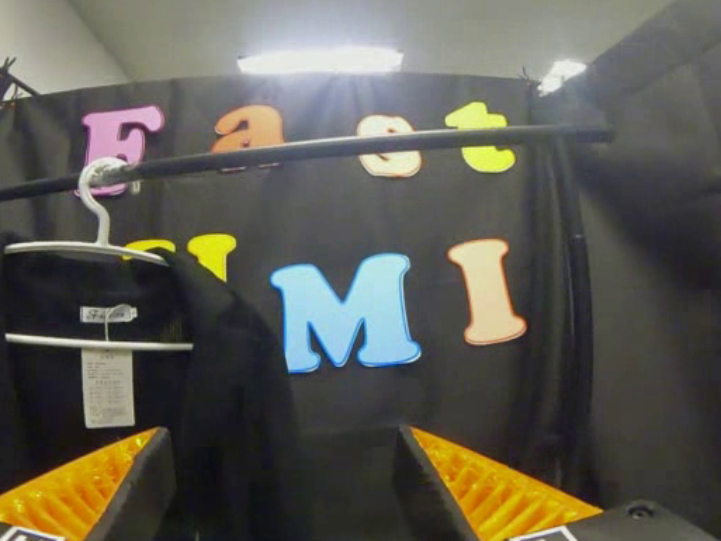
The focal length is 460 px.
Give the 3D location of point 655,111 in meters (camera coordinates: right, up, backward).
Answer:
(0.688, 0.379, -0.795)

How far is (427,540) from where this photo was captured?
0.354ft

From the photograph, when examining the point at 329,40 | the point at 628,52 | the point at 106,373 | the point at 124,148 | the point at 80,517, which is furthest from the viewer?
the point at 329,40

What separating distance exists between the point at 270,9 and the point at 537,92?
1946 millimetres

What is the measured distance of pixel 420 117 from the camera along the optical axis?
1265mm

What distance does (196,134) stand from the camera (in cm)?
119.6

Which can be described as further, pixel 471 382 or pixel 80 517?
pixel 471 382

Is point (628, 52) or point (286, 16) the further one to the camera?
point (286, 16)

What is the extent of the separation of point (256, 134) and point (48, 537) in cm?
127.9

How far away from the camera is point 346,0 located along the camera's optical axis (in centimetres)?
234.9

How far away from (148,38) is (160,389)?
10.130 feet

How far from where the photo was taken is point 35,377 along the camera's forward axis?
304 mm

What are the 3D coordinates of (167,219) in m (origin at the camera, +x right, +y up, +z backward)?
(-0.507, 0.150, -1.108)

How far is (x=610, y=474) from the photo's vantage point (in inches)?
30.90

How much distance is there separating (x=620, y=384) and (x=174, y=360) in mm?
898

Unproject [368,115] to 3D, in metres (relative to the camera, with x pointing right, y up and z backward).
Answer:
(0.036, 0.513, -1.259)

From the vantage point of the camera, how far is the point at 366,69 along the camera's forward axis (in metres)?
1.431

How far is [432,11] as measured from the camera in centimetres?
246.5

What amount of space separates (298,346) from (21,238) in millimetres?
767

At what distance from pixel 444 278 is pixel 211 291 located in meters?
0.801

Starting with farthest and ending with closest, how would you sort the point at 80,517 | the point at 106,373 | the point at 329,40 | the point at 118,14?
1. the point at 329,40
2. the point at 118,14
3. the point at 106,373
4. the point at 80,517

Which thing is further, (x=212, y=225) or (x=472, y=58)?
(x=472, y=58)

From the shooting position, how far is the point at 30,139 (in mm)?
1092
